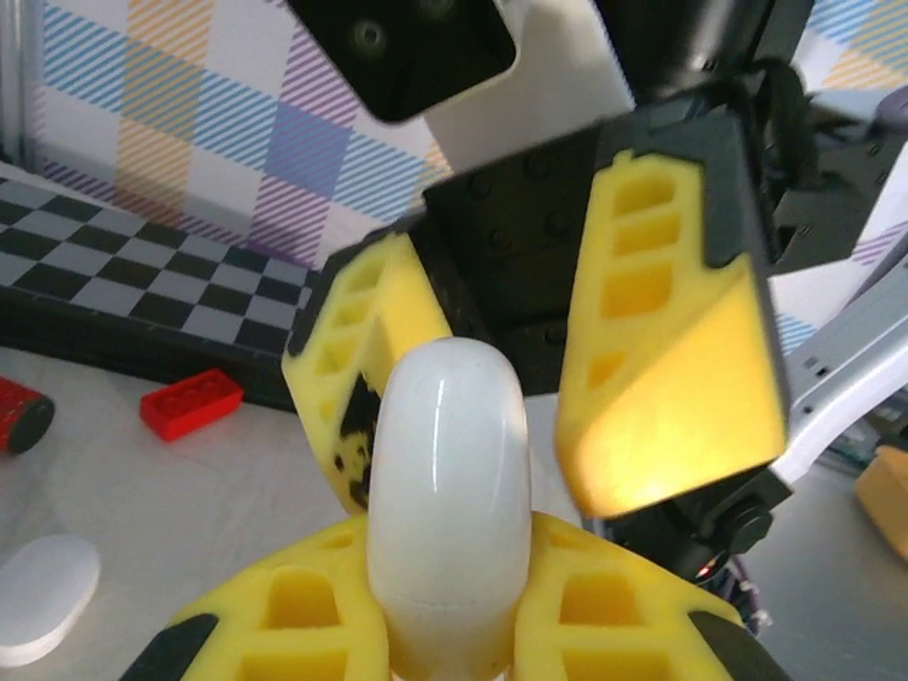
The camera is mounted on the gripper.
[INFO] the red brick near [192, 402] measured length: 68 millimetres
[INFO] the red brick near [192, 402] grasp width: 37 millimetres
[INFO] the white charging case near [447, 483]–the red brick near [192, 402] distance: 387 millimetres
